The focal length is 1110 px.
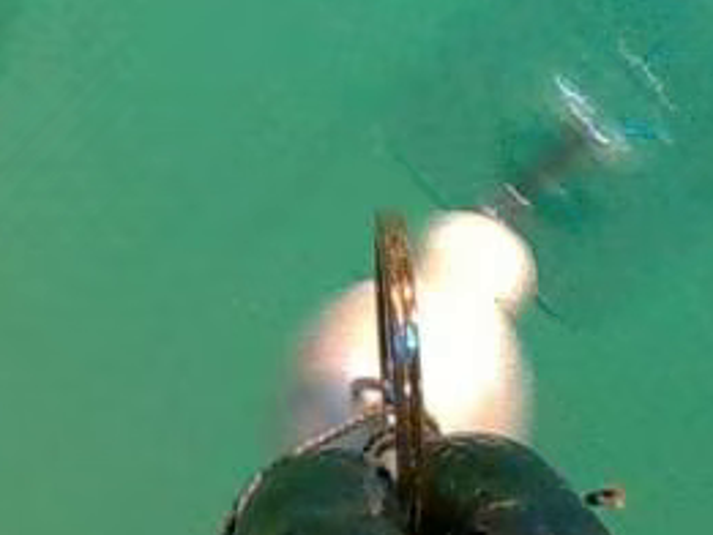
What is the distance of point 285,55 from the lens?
0.198 m

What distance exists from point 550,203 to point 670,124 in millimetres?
23

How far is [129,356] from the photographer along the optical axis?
8.89 inches

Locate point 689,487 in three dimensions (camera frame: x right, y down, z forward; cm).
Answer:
(6.1, 4.0, 20.0)

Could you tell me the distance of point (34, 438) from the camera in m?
0.240

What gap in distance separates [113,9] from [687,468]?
0.438ft

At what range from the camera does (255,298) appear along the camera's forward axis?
0.699ft

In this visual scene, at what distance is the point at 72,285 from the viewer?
225 millimetres

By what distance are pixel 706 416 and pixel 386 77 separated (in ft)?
0.268

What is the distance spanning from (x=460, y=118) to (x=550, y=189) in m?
0.020

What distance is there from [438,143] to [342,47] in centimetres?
2.3

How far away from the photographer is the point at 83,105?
21.2 cm

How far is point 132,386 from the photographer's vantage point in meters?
0.228

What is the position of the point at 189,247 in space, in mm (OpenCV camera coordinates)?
(-32, -4, 214)

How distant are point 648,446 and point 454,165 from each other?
2.44 inches

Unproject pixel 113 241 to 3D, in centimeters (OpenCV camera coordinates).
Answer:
(-4.8, -0.5, 21.9)

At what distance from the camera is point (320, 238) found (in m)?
0.206

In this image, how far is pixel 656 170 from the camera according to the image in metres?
0.186
